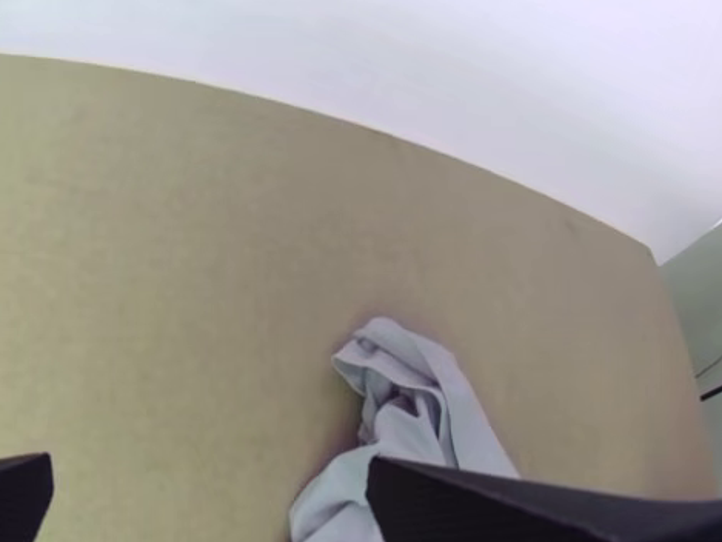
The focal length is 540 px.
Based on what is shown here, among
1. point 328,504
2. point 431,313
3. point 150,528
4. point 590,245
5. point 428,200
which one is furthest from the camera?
point 590,245

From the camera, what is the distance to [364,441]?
32.8cm

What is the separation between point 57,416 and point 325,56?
375 millimetres

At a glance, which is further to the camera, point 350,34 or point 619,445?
point 619,445

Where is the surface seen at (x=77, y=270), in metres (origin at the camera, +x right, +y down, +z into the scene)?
(-0.170, -0.003, 0.290)

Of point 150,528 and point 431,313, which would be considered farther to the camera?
point 431,313

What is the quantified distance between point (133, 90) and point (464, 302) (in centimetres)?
33.6

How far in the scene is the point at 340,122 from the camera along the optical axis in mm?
514

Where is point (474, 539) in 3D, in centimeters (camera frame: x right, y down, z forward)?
(1.9, 3.8, 7.1)

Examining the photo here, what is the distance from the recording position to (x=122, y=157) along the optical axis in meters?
0.352

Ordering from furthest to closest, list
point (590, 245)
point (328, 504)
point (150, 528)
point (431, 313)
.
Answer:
1. point (590, 245)
2. point (431, 313)
3. point (328, 504)
4. point (150, 528)

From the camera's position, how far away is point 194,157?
1.273 ft

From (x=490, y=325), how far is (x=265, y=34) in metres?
0.321

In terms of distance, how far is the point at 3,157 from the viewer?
29.8cm

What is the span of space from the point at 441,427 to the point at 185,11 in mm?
361

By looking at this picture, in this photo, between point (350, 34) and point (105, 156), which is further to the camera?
point (350, 34)

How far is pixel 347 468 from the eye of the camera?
11.23 inches

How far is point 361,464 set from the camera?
0.930 ft

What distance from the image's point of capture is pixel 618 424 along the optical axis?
543mm

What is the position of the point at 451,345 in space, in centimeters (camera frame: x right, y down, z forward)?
(7.7, 6.0, 43.8)

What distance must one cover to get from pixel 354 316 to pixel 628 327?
0.472 meters

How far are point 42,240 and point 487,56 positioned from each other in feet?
1.429

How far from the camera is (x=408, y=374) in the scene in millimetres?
325
